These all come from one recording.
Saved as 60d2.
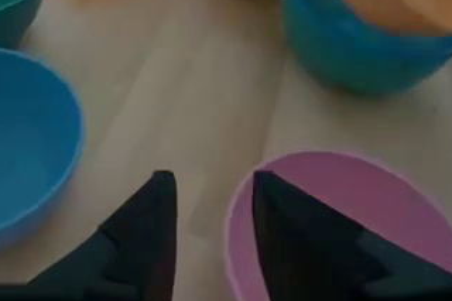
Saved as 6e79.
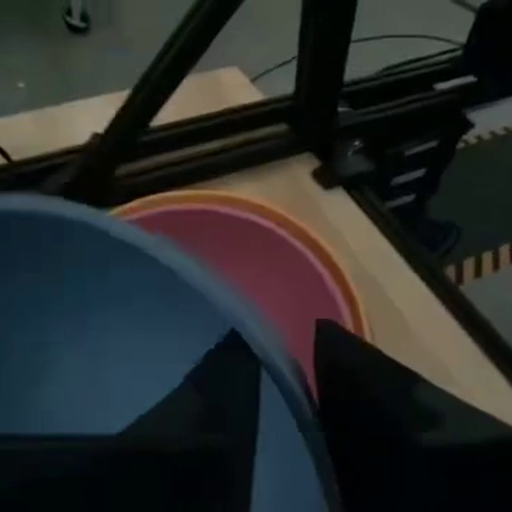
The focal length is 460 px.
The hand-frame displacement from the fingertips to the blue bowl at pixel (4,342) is 8.4 centimeters left, 1.5 centimeters down and 2.5 centimeters forward.
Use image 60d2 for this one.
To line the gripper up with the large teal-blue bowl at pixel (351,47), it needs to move 13.8 centimeters right.
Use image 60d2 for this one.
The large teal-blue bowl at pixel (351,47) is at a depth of 39.2 centimeters.
